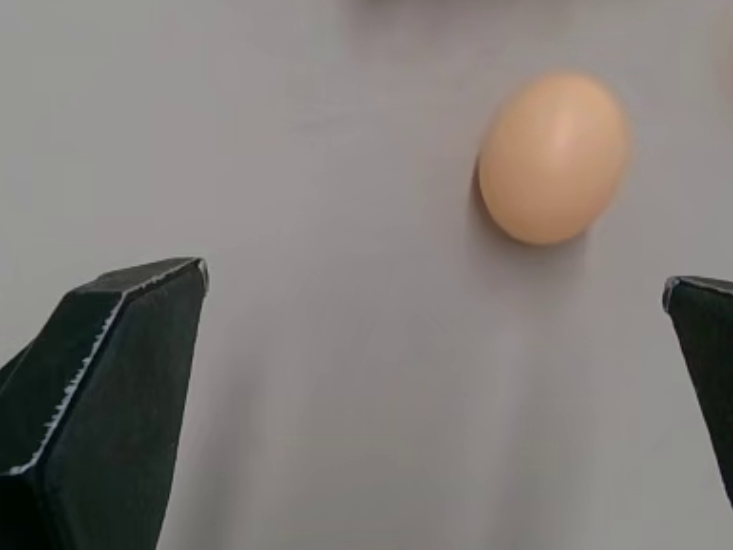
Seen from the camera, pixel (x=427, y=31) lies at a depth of 22.1 cm.
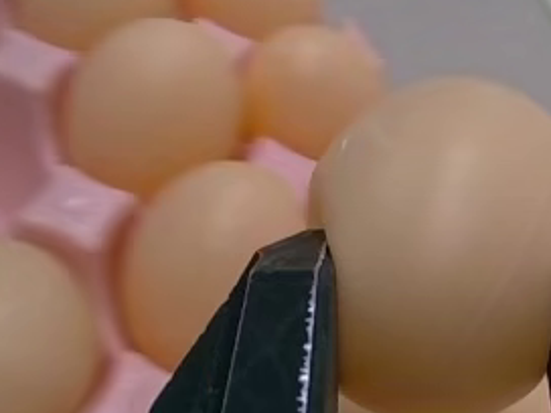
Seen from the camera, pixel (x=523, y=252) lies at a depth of 8.6 cm.
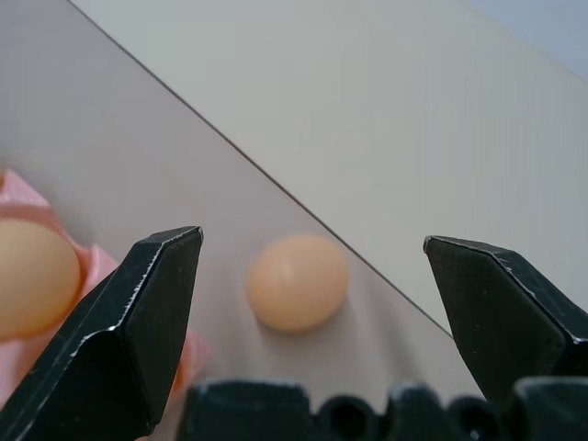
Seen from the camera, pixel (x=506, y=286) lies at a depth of 6.8 cm.
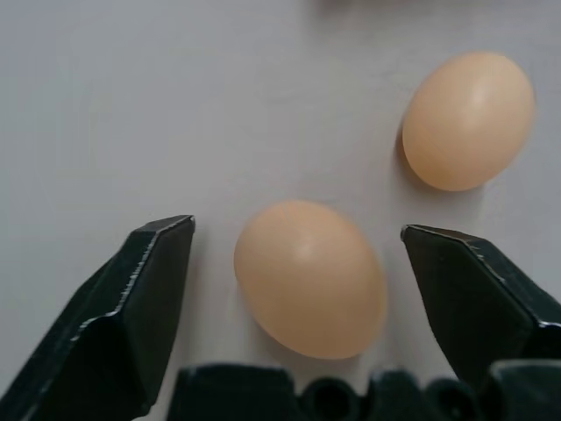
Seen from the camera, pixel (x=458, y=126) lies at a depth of 10.6 cm.
